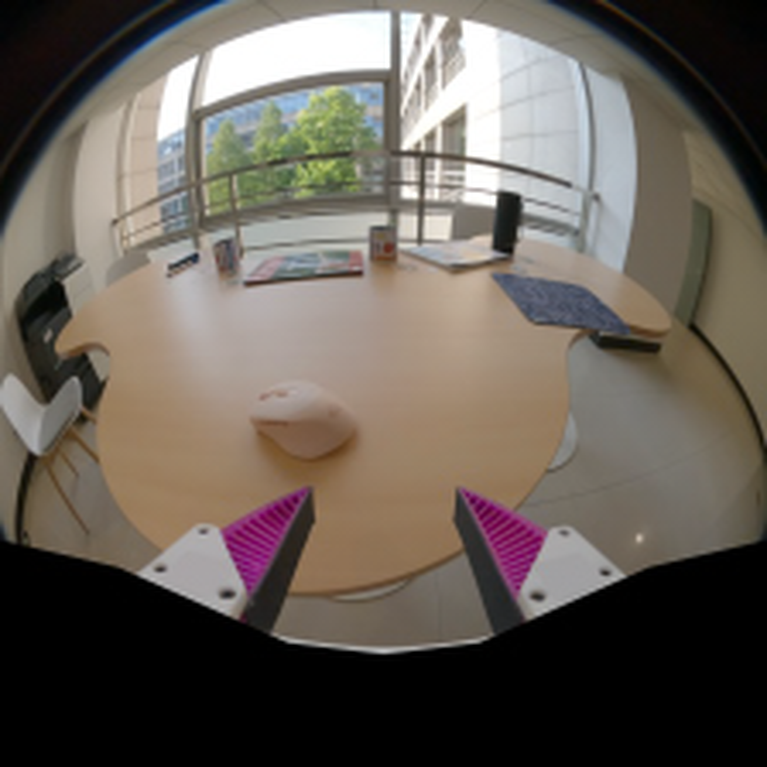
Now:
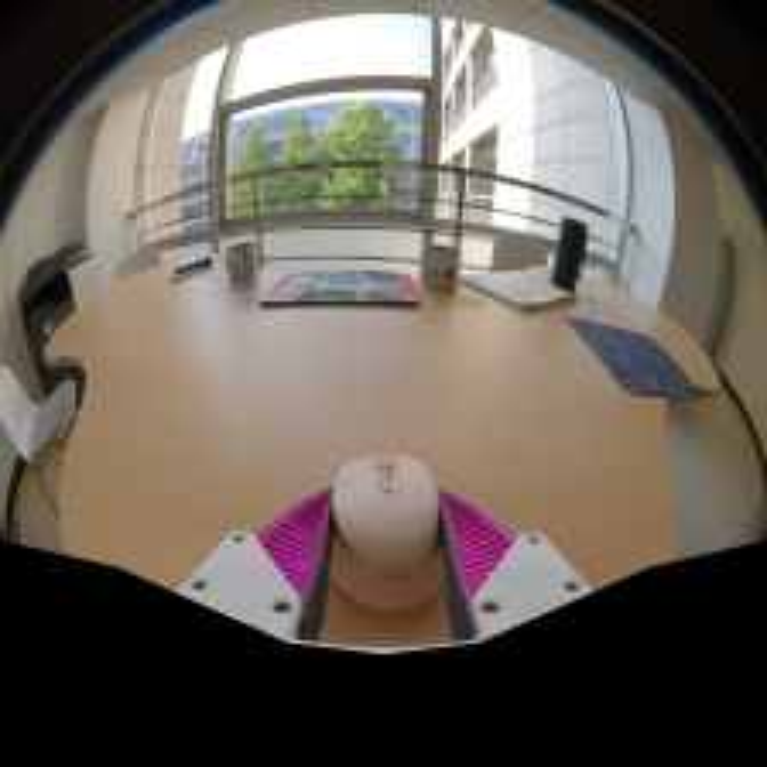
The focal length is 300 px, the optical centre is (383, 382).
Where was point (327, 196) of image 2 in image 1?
[299, 187]
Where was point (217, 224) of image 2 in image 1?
[197, 222]
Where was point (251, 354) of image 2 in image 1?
[239, 316]
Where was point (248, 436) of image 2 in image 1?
[239, 360]
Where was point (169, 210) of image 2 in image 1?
[149, 214]
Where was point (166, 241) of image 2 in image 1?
[148, 242]
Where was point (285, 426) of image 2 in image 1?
[262, 352]
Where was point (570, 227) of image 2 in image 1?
[504, 198]
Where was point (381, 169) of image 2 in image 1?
[351, 156]
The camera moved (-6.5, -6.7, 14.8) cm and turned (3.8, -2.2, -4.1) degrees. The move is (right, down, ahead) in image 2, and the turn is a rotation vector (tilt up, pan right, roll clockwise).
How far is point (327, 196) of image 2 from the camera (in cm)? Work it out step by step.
In image 1: (299, 187)
Lens distortion: too large to triangulate
Depth by eye ≈ 161.5 cm
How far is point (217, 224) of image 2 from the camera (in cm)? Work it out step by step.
In image 1: (197, 222)
Lens distortion: too large to triangulate
Depth by eye ≈ 170.6 cm
